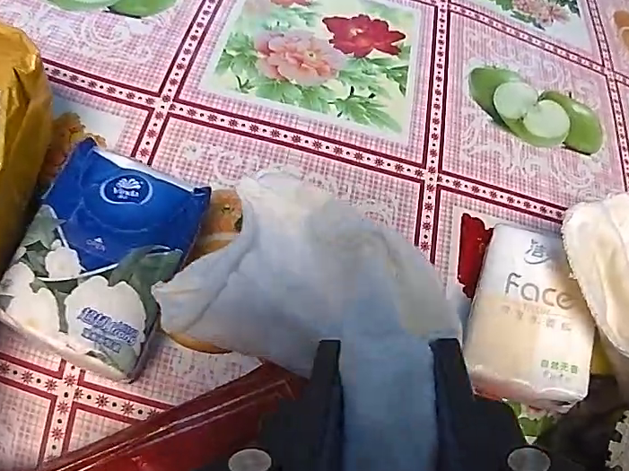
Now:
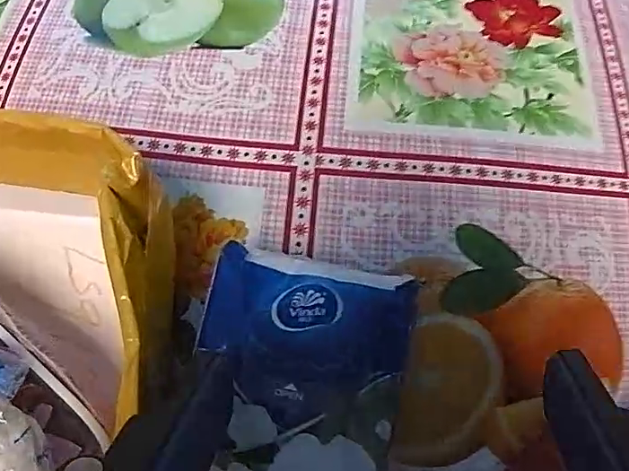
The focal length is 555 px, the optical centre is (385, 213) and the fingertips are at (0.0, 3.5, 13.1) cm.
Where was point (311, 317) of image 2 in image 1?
[127, 196]
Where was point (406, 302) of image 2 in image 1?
[199, 203]
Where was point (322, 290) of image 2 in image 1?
[141, 180]
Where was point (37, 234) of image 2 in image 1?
out of view
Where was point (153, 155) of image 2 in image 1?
[53, 79]
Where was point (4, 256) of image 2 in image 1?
out of view
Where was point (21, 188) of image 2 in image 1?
out of view
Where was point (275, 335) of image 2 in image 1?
[98, 203]
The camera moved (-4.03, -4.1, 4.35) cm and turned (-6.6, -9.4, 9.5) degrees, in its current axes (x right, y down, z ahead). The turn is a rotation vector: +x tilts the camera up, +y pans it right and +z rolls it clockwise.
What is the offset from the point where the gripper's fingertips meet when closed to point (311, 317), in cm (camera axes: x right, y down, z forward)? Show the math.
Same point in image 1: (127, 196)
Lens distortion: noticeable, but triangulation still works here
Without the rotation = (127, 196) rotated by (6.6, 9.4, -9.5) degrees = (225, 168)
Shift in y = 168 - 317 = -149 px
Pixels from centre = 168 - 213 = -45 px
Depth = (focal length × move down - pixels from centre × move ahead) / shift = (555 × (-4.1) - (-45) × 4.35) / (-149) = (-2275.5 - (-195.75)) / (-149) = -2079.75 / (-149) = 14.0 cm
Right of the camera = (x - centre x) × depth / focal length = (311 - 385) × 14.0 / 555 = -1.9 cm
Down from the camera = (y - centre y) × depth / focal length = (317 - 213) × 14.0 / 555 = 2.6 cm
From the fingertips = (right, down, depth) - fingertips = (-1.9, 2.6, 14.0) - (0.0, 3.5, 13.1) = (-1.9, -0.9, 0.9) cm
Is that point where the fingertips would close? maybe
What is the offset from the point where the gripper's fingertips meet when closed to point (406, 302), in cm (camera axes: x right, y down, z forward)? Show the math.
Same point in image 1: (199, 203)
Lens distortion: small
Without the rotation = (199, 203) rotated by (6.6, 9.4, -9.5) degrees = (290, 163)
Shift in y = 163 - 302 = -139 px
Pixels from centre = 163 - 213 = -50 px
Depth = (focal length × move down - pixels from centre × move ahead) / shift = (555 × (-4.1) - (-50) × 4.35) / (-139) = (-2275.5 - (-217.5)) / (-139) = -2058 / (-139) = 14.8 cm
Right of the camera = (x - centre x) × depth / focal length = (406 - 385) × 14.8 / 555 = 0.6 cm
Down from the camera = (y - centre y) × depth / focal length = (302 - 213) × 14.8 / 555 = 2.4 cm
From the fingertips = (right, down, depth) - fingertips = (0.6, 2.4, 14.8) - (0.0, 3.5, 13.1) = (0.6, -1.1, 1.7) cm
Is that point where the fingertips would close? no
